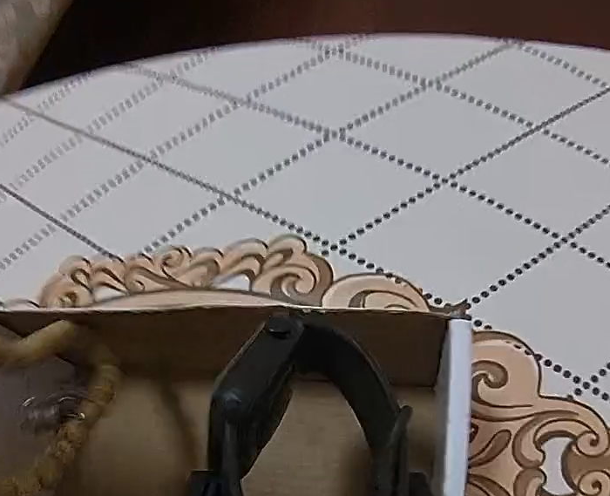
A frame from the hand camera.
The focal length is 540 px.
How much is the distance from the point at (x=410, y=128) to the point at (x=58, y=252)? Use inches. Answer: 7.9
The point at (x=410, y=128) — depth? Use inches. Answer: 10.6
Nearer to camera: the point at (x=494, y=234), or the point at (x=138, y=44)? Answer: point at (x=494, y=234)
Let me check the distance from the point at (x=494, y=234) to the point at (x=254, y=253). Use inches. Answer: 4.4
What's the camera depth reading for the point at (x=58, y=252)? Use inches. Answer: 11.0
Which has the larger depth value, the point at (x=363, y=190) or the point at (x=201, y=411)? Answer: point at (x=363, y=190)
